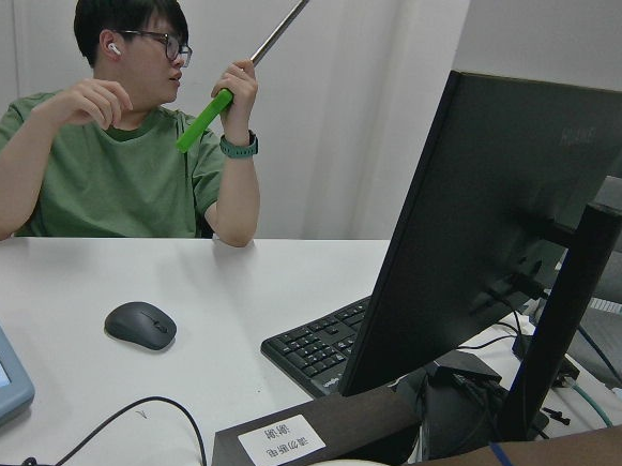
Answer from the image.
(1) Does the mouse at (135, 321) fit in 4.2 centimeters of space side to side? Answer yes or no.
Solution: No.
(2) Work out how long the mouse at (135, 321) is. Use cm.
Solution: 10 centimeters.
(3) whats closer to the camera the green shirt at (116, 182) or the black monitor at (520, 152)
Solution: The black monitor.
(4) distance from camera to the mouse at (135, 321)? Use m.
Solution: 0.71 meters.
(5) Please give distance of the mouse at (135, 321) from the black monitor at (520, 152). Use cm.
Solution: 55 centimeters.
